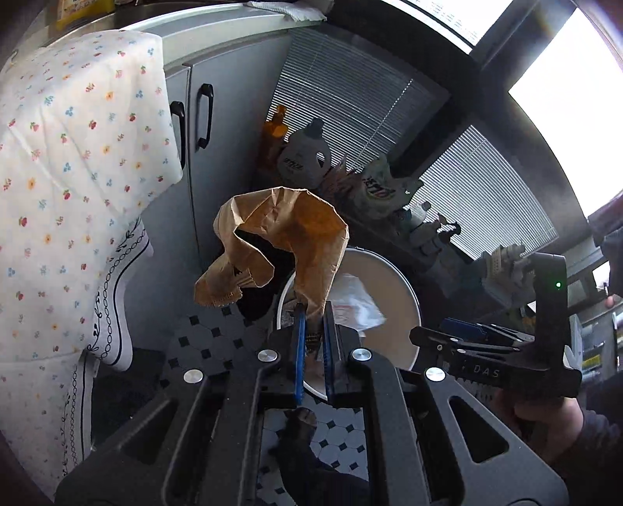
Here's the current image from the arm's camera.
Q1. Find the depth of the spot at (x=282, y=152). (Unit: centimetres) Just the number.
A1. 74.1

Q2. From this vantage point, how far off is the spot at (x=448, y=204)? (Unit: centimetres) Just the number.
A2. 77.7

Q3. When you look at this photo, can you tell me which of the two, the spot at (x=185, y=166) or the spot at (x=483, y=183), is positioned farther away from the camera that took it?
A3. spot at (x=483, y=183)

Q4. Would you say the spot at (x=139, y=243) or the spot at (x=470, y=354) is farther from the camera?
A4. spot at (x=139, y=243)

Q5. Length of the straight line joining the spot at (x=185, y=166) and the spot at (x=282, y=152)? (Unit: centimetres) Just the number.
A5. 45.5

